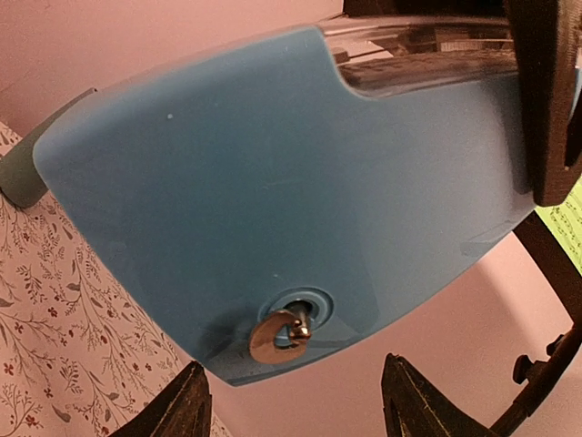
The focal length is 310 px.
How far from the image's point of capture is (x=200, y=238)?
0.063 meters

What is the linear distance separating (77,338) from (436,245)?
18.40 inches

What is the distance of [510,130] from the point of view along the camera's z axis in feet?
0.217

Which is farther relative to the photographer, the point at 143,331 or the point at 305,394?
the point at 305,394

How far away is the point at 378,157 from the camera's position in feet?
0.205

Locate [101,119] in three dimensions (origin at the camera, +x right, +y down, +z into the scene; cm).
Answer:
(-3.6, -1.8, 4.9)

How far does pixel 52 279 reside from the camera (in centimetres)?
36.5

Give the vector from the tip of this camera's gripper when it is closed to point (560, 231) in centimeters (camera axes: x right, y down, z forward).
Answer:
(19.5, -4.1, 7.4)

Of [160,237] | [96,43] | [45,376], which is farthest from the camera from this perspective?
[96,43]

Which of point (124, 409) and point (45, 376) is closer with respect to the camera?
point (45, 376)

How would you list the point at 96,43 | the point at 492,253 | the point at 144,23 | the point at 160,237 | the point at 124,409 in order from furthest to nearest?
the point at 492,253
the point at 144,23
the point at 96,43
the point at 124,409
the point at 160,237

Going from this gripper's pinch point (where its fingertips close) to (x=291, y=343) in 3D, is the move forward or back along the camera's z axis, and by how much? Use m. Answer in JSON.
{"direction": "back", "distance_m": 0.019}

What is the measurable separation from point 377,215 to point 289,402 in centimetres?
65.5

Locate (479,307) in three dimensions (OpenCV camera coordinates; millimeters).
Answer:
(441, 213, 618)

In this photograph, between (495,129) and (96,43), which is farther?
(96,43)

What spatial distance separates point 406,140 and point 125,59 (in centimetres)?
73.8

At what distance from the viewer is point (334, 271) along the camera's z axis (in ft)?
0.241

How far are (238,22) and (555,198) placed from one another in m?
0.820

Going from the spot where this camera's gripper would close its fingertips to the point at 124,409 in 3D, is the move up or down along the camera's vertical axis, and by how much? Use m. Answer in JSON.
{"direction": "down", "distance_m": 0.217}

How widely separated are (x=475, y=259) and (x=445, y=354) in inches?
25.87

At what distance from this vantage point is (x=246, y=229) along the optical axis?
2.51 inches

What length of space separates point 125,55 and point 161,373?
0.674 metres

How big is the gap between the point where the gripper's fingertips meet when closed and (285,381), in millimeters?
590

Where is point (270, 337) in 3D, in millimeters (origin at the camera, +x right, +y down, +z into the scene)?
(-5, 30, 72)

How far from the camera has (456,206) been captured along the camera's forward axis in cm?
7.3

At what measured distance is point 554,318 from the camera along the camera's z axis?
0.585m

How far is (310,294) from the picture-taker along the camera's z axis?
0.247 ft
